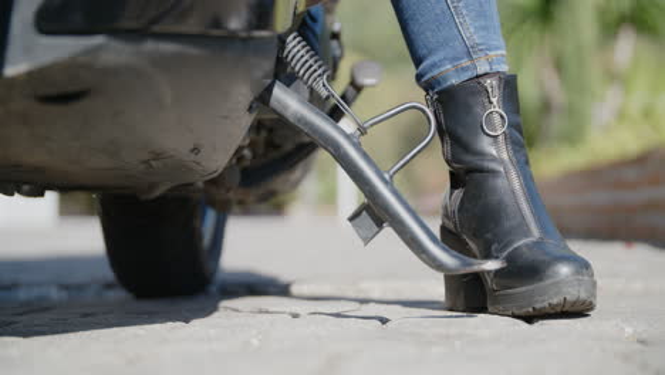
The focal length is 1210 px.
the black leather boot located at (500, 210) broader than 20 cm
Write 1 for yes and 0 for no. 0
What's the real length of the boot zipper located at (506, 152), longest dimension? Use centimeters. About 16 cm
How far is the black leather boot located at (500, 210) located from the boot zipper located at (506, 152)? Use centimeters. About 6 cm
wondering how long the metal kickstand bar located at (371, 183) is
Use centimeters. About 25 cm
